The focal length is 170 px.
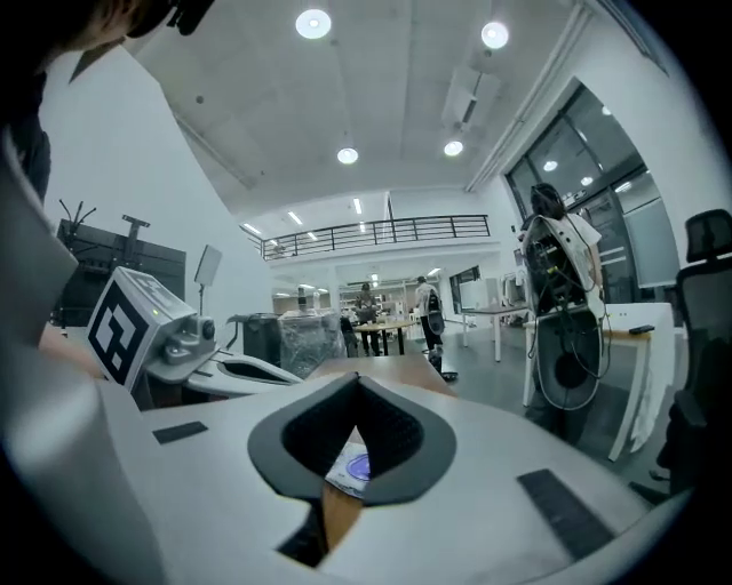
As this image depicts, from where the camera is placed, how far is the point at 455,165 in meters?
4.46

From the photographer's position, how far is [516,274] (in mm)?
3615

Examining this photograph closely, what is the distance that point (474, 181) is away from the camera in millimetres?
4298

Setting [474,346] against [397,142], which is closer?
[474,346]

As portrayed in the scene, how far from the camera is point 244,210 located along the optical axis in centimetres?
530.6

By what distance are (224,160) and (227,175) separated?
664 millimetres

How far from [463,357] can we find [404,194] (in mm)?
5031

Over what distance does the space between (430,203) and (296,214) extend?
5.04 metres

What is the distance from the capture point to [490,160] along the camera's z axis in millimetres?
3376

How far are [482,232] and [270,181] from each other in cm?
715.5

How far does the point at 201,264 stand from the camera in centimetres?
128.5

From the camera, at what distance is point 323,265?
4894 millimetres

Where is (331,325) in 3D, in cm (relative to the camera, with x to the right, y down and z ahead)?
(-29.7, 32.3, 158.8)

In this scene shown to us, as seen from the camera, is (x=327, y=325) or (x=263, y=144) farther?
(x=263, y=144)

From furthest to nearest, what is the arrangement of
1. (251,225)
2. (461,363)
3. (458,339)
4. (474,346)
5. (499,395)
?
(251,225), (458,339), (474,346), (461,363), (499,395)

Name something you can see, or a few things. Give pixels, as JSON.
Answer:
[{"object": "pack", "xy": [347, 469]}]

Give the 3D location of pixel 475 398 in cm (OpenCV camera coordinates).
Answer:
(113.7, 109.0, 140.1)

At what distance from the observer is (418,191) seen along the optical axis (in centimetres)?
514.0
